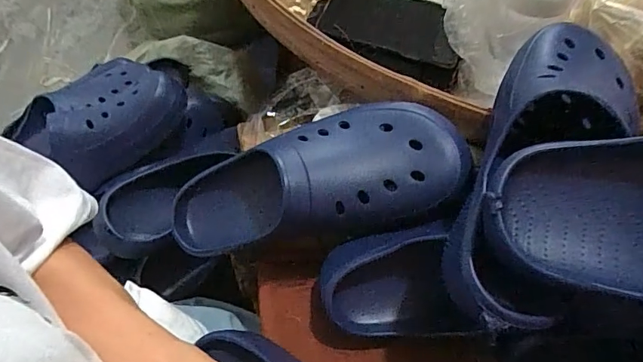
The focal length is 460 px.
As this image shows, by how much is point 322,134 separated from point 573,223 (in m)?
0.21

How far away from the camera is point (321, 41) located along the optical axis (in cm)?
47.5

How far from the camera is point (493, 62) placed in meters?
0.49

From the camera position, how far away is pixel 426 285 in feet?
1.35

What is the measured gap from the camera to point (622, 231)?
0.28 metres

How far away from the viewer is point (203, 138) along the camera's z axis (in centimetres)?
66.3

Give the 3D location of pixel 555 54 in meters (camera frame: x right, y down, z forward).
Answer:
(0.190, -0.102, 0.371)

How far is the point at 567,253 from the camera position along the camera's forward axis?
0.922ft

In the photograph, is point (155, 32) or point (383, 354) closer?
point (383, 354)

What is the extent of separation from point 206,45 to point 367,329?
851 mm

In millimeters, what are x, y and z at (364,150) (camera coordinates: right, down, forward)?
(37, -26, 394)

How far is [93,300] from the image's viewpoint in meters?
0.34

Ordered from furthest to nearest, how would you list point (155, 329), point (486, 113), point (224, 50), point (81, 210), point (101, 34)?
1. point (101, 34)
2. point (224, 50)
3. point (486, 113)
4. point (81, 210)
5. point (155, 329)

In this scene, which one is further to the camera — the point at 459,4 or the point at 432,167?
the point at 459,4

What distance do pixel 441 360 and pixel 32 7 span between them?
1.96 m

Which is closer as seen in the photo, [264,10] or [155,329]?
[155,329]

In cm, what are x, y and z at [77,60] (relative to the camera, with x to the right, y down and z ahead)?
(-84.7, -41.8, 158.7)

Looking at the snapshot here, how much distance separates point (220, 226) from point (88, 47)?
1479 millimetres

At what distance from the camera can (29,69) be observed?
161.0 centimetres

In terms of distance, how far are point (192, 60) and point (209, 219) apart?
0.68 meters

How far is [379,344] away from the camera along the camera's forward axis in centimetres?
43.1

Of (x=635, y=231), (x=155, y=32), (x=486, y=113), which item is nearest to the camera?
(x=635, y=231)

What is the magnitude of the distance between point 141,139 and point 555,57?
1.566 feet
